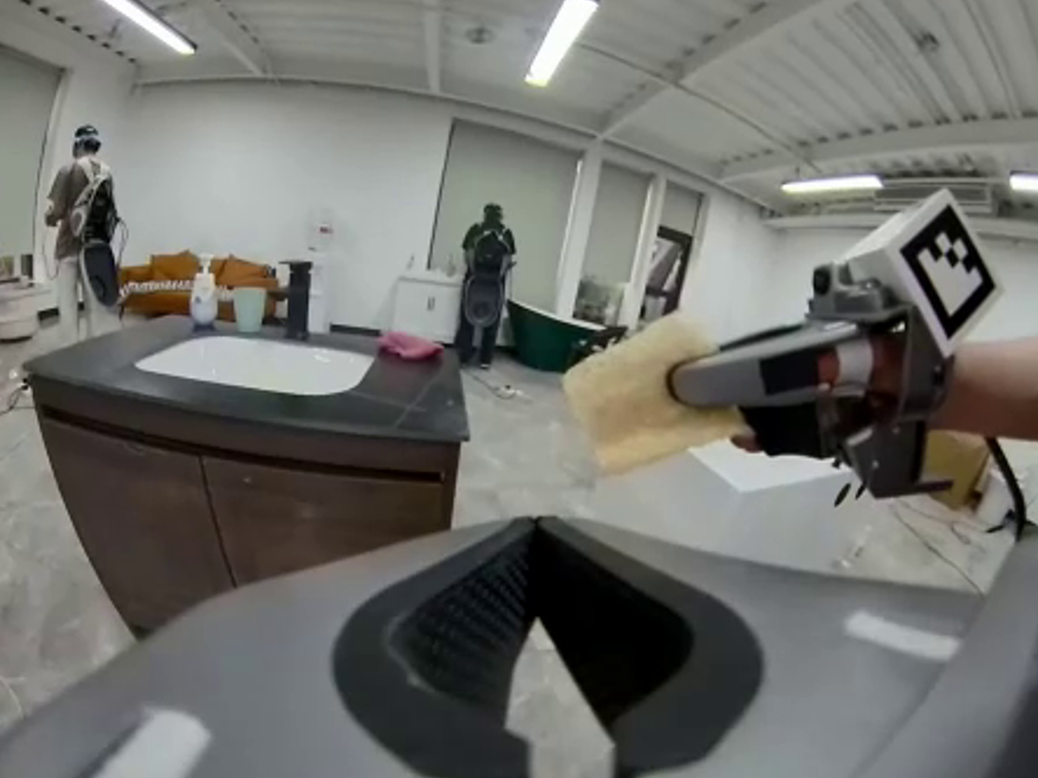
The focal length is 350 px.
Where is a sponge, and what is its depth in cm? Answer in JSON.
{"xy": [625, 407], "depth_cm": 19.6}
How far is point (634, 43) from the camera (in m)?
2.152
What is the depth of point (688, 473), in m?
0.970
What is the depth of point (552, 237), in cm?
419.5
